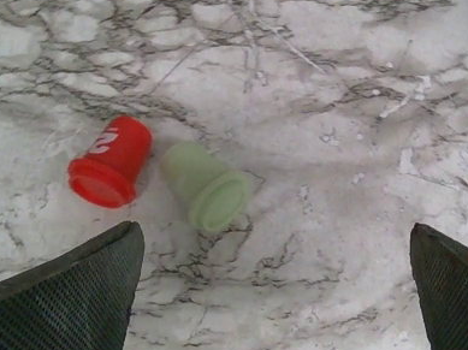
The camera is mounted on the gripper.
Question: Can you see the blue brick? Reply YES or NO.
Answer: NO

Question: Find a loose red capsule. Give the pixel, then the depth in metres. Answer "can't see it" if you can't see it.
Answer: x=112, y=162, 0.234 m

Question: Point to the mint capsule. Answer "can't see it" if you can't see it.
Answer: x=206, y=187

